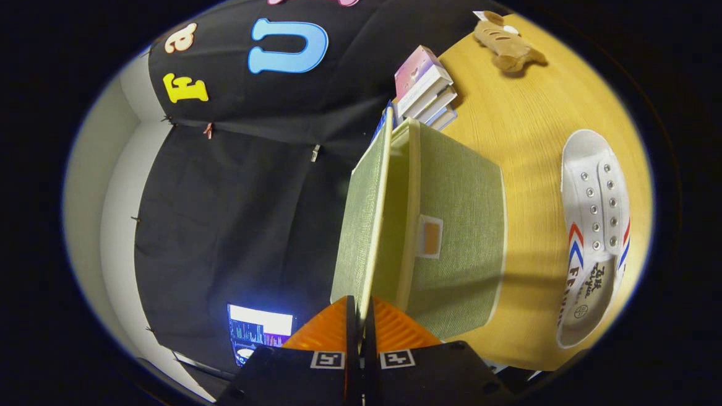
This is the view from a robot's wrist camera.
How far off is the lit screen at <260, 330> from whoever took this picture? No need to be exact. 72 cm
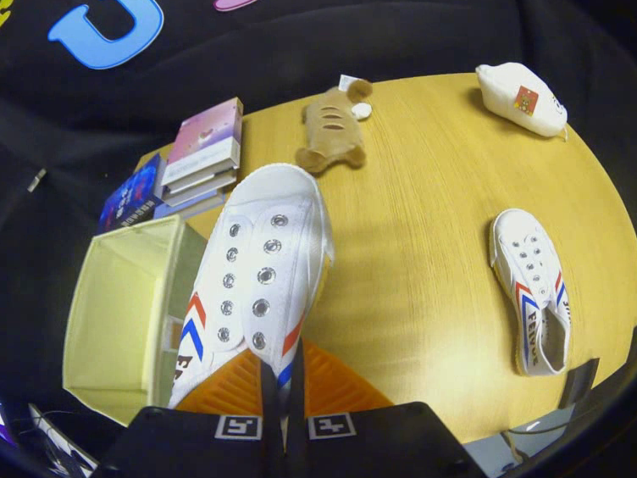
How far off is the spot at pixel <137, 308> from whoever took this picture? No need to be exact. 38 cm
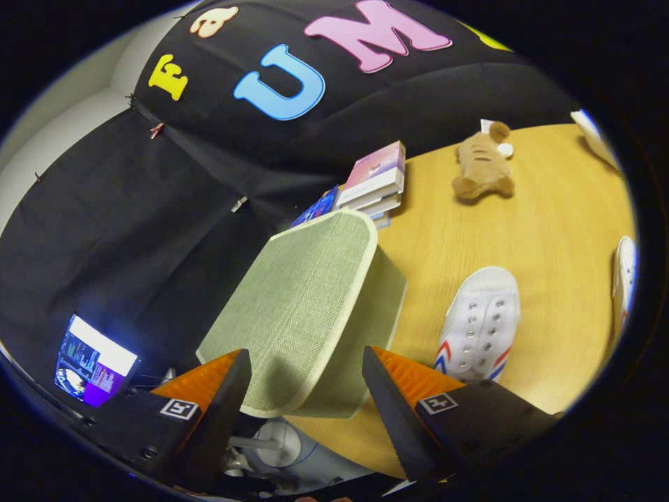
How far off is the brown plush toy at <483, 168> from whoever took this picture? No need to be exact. 33 cm
